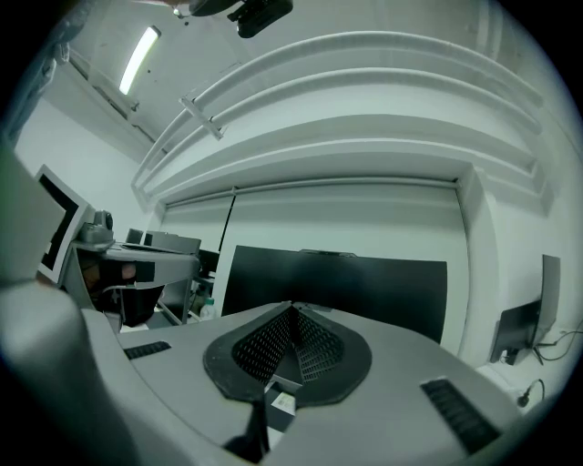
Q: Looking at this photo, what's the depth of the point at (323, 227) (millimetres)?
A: Roughly 819mm
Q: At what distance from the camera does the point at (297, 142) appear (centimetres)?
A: Roughly 87.0cm
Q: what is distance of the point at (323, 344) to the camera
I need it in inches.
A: Roughly 2.7in
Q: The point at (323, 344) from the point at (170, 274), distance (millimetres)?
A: Roughly 151mm
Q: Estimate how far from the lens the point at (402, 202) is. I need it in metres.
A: Roughly 0.692m
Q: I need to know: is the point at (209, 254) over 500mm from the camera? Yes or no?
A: Yes
